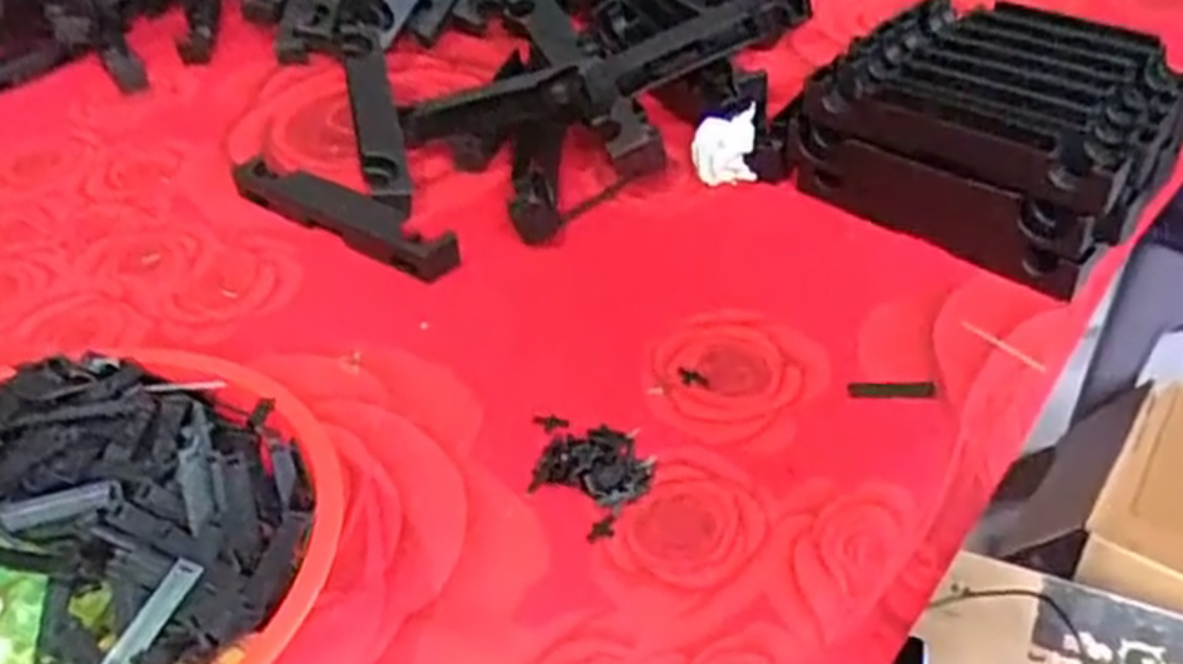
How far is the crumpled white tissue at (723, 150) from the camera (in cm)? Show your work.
Edge pixels: (751, 103), (751, 182)
True size ≈ 5.5 cm
Size in pixels = 182 − 103 = 79 px
Focal length ≈ 1060 px
Distance from the camera = focal length × true size ÷ size in pixels = 1060 × 5.5 ÷ 79 = 73.8 cm
